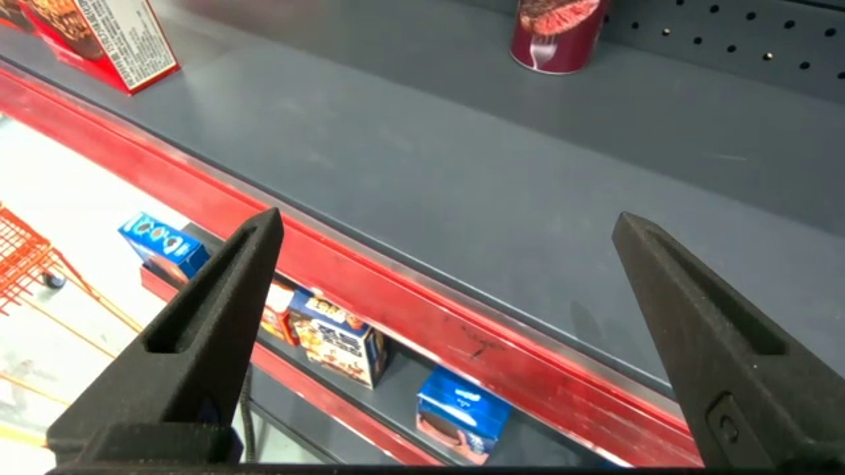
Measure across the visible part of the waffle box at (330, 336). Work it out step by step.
Real span ≈ 14.5 cm
Edges: (291, 316), (386, 364)
Span in the image = √((386 - 291)² + (364 - 316)²) = 106 px
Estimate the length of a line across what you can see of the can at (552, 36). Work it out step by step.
Real span ≈ 6.8 cm
Edges: (514, 36), (597, 36)
Span in the image = 597 - 514 = 83 px
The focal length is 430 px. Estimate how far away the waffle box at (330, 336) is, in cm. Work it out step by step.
Depth = focal length · real span / span in the image = 430 · 14.5 / 106 = 58.8 cm
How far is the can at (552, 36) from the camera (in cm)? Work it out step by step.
Depth = focal length · real span / span in the image = 430 · 6.8 / 83 = 35.2 cm
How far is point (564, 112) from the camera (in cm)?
34.6
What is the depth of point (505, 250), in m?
0.265
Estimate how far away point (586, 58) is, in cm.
37.1
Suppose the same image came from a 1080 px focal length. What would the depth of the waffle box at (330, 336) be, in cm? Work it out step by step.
Depth = focal length · real span / span in the image = 1080 · 14.5 / 106 = 147.7 cm
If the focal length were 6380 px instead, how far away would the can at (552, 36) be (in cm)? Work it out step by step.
Depth = focal length · real span / span in the image = 6380 · 6.8 / 83 = 522.7 cm
